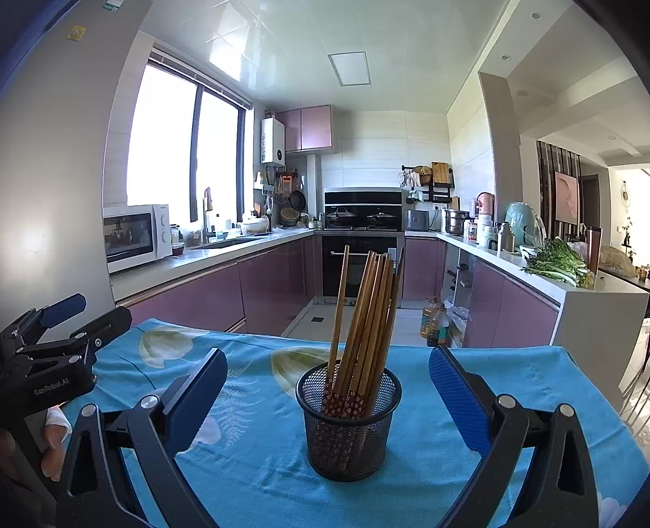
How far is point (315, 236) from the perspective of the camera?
8.303ft

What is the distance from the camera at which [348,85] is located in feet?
6.215

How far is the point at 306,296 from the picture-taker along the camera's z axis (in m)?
2.501

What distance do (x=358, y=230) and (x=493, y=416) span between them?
95.93 inches

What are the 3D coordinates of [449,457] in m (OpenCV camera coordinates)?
(0.130, 0.187, 0.191)

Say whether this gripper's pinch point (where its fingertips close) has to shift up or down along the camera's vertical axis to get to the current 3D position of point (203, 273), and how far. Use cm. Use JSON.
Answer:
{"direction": "up", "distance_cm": 7.1}

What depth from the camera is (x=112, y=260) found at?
2.217 feet

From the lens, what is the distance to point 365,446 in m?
0.172

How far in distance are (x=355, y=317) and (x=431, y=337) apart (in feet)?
5.676

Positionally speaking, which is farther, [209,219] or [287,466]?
[209,219]

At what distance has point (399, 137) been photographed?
100.66 inches

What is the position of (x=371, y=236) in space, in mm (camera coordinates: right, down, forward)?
(435, -444, 2409)

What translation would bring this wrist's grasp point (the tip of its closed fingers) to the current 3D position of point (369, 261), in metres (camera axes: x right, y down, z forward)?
(0.043, -0.057, 0.128)

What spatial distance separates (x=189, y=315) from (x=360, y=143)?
272.5 cm

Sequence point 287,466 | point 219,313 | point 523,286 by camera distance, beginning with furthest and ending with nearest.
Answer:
point 219,313, point 523,286, point 287,466

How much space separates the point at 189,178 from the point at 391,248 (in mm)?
1934

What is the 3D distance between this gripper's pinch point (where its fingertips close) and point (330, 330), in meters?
2.017

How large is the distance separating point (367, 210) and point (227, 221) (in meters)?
1.469

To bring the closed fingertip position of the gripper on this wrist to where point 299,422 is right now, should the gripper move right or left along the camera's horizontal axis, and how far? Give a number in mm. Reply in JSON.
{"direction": "left", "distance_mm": 34}

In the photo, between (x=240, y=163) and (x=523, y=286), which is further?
(x=240, y=163)

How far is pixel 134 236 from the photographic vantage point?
766 millimetres

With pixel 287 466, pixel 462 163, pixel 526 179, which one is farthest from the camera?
pixel 462 163

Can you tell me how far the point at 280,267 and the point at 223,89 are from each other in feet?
5.721

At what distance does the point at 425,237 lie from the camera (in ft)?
7.457

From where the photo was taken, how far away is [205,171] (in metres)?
1.813

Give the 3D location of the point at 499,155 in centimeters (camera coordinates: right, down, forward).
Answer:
(126.3, -92.1, 133.6)

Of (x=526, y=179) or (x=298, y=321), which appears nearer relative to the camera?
(x=526, y=179)
